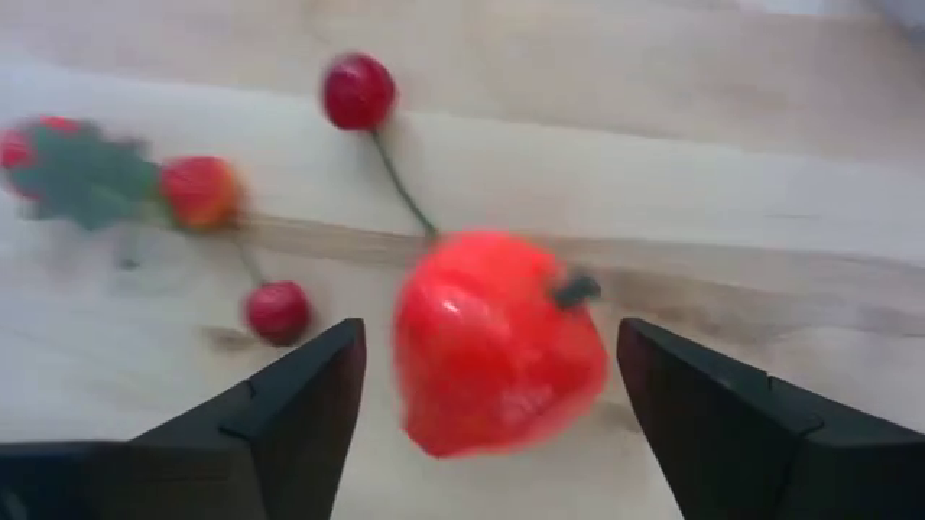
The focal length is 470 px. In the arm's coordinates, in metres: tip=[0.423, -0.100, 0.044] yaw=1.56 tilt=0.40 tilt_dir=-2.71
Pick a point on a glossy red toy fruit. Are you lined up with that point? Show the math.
Glossy red toy fruit: at (495, 343)
Where the gripper would land: (509, 331)
Gap right in the picture ~ -0.003 m
Gap up in the picture ~ -0.003 m
Picture right, in the arm's axes = (cos(yaw), sin(yaw)) = (cos(1.56), sin(1.56)) = (0.011, 1.000)
Picture up, in the arm's axes = (-sin(yaw), cos(yaw)) = (-1.000, 0.011)
Move = gap right * picture right + gap up * picture up = -0.003 * (0.011, 1.000) + (-0.003) * (-1.000, 0.011) = (0.003, -0.003) m
Target = tip + move = (0.423, -0.100) + (0.003, -0.003) = (0.426, -0.103) m
Length of the move = sqrt(0.003**2 + (-0.003)**2) = 0.004 m
Lined up (within 0.02 m)? 0.004 < 0.02, so yes
